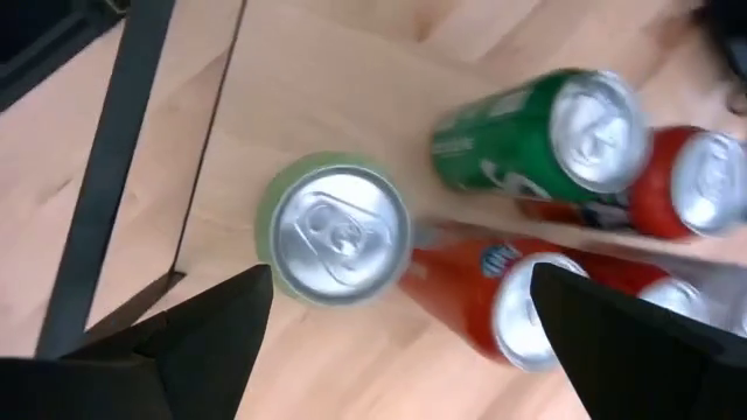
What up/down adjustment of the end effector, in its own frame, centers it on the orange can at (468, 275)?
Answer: Down by 3.9cm
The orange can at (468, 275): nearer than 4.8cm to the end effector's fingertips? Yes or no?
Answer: No
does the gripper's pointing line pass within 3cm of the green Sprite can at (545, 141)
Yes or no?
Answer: No
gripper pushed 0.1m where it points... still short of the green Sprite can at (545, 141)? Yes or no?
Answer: No
